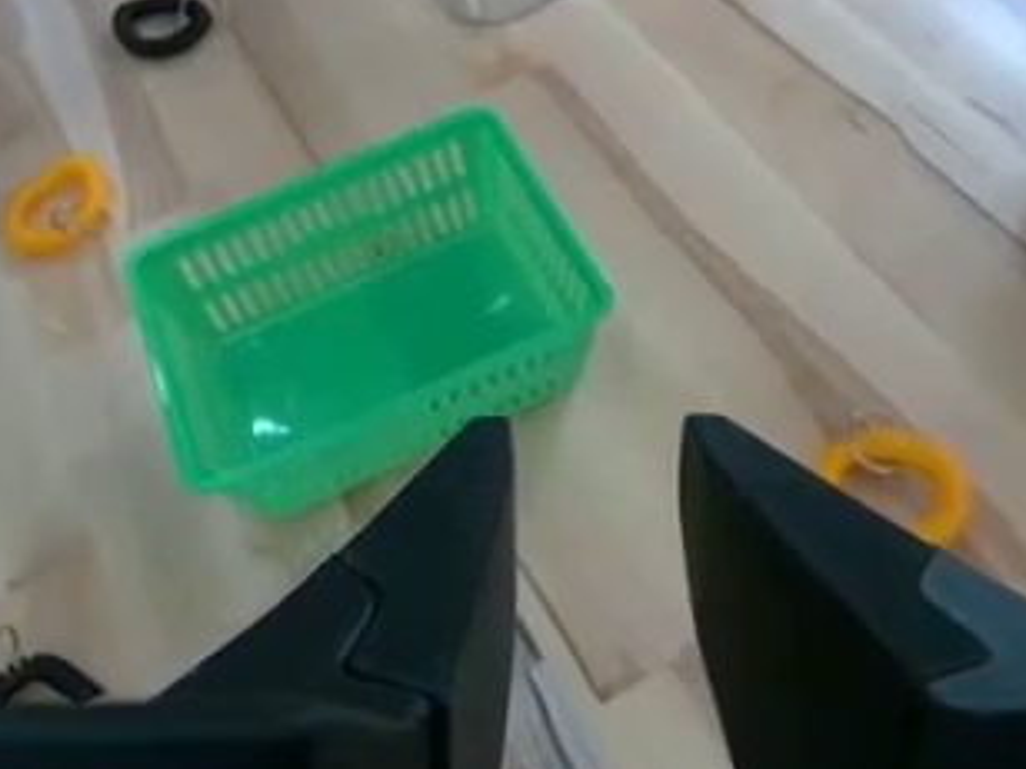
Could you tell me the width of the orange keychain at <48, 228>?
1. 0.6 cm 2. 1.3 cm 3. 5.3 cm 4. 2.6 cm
3.
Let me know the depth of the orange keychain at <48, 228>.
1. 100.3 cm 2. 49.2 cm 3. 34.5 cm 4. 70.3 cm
2.
